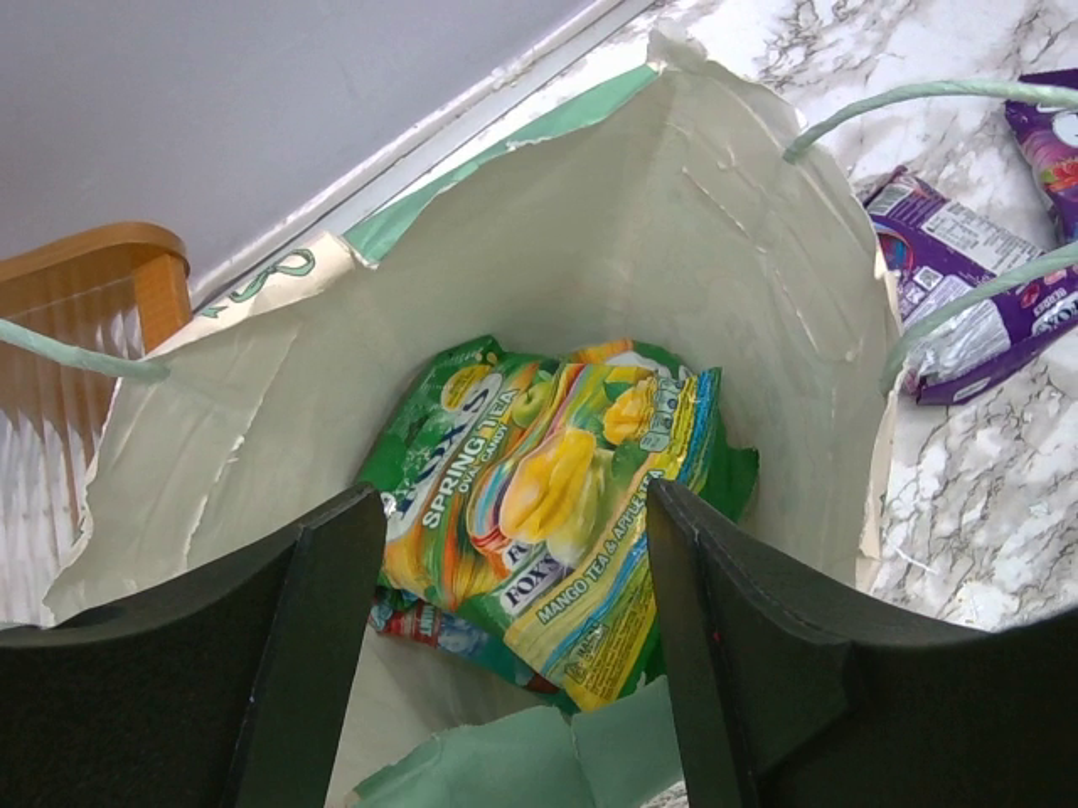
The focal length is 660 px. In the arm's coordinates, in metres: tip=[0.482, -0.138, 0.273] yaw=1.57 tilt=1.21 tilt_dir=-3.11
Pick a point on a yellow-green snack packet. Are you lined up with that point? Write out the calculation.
Yellow-green snack packet: pixel (514, 463)
Going straight down, the gripper lands at: (545, 551)
Gap right in the image: about -0.013 m
Gap up in the image: about 0.035 m
Image right, in the arm's axes = (cos(yaw), sin(yaw)) = (cos(1.57), sin(1.57)) = (0.001, 1.000)
Image up, in the arm's axes = (-sin(yaw), cos(yaw)) = (-1.000, 0.001)
Move = gap right * image right + gap up * image up = -0.013 * (0.001, 1.000) + 0.035 * (-1.000, 0.001) = (-0.035, -0.013) m
New position = tip + move = (0.482, -0.138) + (-0.035, -0.013) = (0.447, -0.151) m
Length of the move = sqrt((-0.035)^2 + (-0.013)^2) = 0.037 m
Lined up (within 0.02 m)? 0.037 >= 0.02, so no
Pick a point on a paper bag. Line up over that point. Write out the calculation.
Paper bag: pixel (645, 214)
Going straight down, the gripper lands at: (545, 551)
Gap right in the image: about 0.041 m
Gap up in the image: about 0.123 m
Image right, in the arm's axes = (cos(yaw), sin(yaw)) = (cos(1.57), sin(1.57)) = (0.001, 1.000)
Image up, in the arm's axes = (-sin(yaw), cos(yaw)) = (-1.000, 0.001)
Move = gap right * image right + gap up * image up = 0.041 * (0.001, 1.000) + 0.123 * (-1.000, 0.001) = (-0.123, 0.041) m
New position = tip + move = (0.482, -0.138) + (-0.123, 0.041) = (0.359, -0.097) m
Length of the move = sqrt((-0.123)^2 + 0.041^2) = 0.130 m
Lined up to begin with (within 0.02 m)? 0.130 >= 0.02, so no
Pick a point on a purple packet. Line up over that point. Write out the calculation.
Purple packet: pixel (940, 248)
Going straight down, the gripper lands at: (545, 551)
Gap right in the image: about 0.225 m
Gap up in the image: about 0.183 m
Image right, in the arm's axes = (cos(yaw), sin(yaw)) = (cos(1.57), sin(1.57)) = (0.001, 1.000)
Image up, in the arm's axes = (-sin(yaw), cos(yaw)) = (-1.000, 0.001)
Move = gap right * image right + gap up * image up = 0.225 * (0.001, 1.000) + 0.183 * (-1.000, 0.001) = (-0.183, 0.225) m
New position = tip + move = (0.482, -0.138) + (-0.183, 0.225) = (0.299, 0.087) m
Length of the move = sqrt((-0.183)^2 + 0.225^2) = 0.290 m
Lined up to begin with (within 0.02 m)? 0.290 >= 0.02, so no
